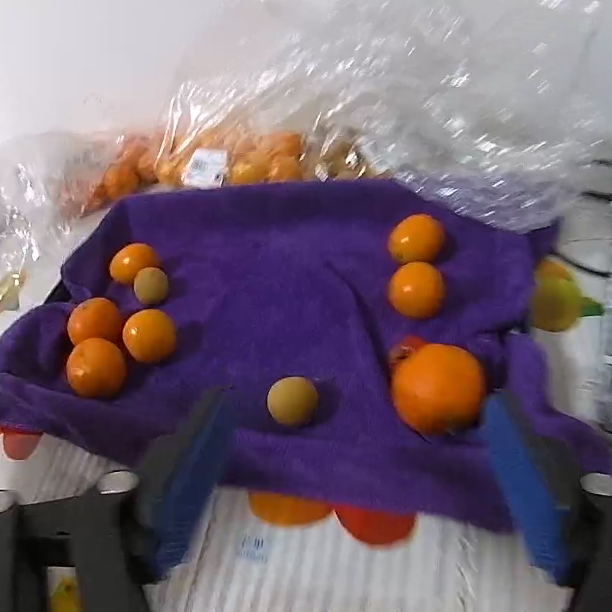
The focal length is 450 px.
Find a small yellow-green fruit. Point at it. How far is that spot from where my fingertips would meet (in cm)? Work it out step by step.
Where the fingertips would meet: at (362, 402), depth ≈ 12.9 cm
Small yellow-green fruit: at (292, 399), depth ≈ 21.1 cm
Ahead = object depth - fingertip depth = 21.1 - 12.9 = 8.2 cm
Right of the fingertips ≈ -3.4 cm
Down from the fingertips ≈ 2.2 cm
Total distance = √(ahead² + right² + down²) = √(8.2² + (-3.4)² + 2.2²) = 9.1 cm
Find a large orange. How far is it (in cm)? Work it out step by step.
Location: (436, 386)
Edge pixels: (391, 388), (485, 388)
Size in pixels = 485 - 391 = 94 px
Physical size ≈ 4.2 cm
Distance from the camera = focal length × physical size / size in pixels = 450 × 4.2 / 94 = 20.1 cm
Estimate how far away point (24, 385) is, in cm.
21.3
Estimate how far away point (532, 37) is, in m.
0.234
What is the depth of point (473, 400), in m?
0.186
